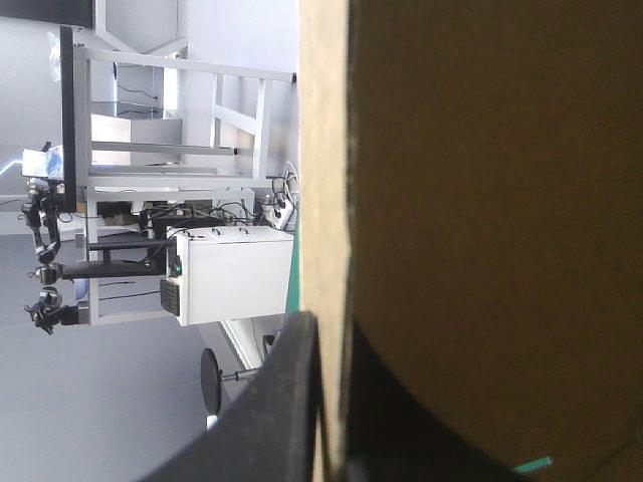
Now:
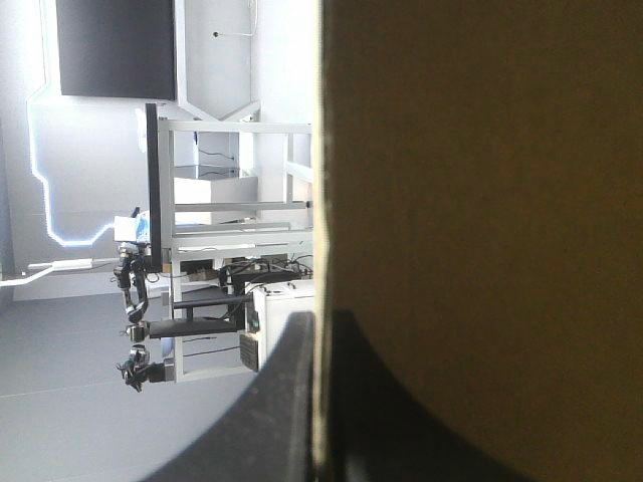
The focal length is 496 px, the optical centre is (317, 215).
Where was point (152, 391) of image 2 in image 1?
[64, 334]
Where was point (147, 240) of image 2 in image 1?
[59, 177]
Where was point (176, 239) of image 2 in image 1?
[92, 178]
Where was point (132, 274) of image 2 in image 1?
[42, 213]
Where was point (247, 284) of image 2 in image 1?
[169, 229]
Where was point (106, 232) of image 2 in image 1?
[13, 167]
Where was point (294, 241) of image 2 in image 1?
[220, 187]
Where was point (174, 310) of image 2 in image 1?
[89, 252]
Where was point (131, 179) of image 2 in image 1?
[40, 111]
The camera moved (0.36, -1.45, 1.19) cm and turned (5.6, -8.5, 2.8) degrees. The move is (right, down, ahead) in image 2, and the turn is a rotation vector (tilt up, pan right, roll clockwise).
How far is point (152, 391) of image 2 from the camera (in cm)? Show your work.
Match in image 1: (64, 334)
Lens distortion: small
Without the rotation = (64, 334) rotated by (-5.6, 8.5, -2.8) degrees = (152, 388)
Disparity in y = 388 - 391 = -3 px, too small to triangulate
Depth by eye ≈ 347.5 cm
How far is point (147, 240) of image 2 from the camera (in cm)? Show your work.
Match in image 1: (59, 177)
Lens distortion: small
Without the rotation = (59, 177) rotated by (-5.6, 8.5, -2.8) degrees = (146, 237)
Disparity in y = 237 - 240 = -3 px, too small to triangulate
Depth by eye ≈ 228.2 cm
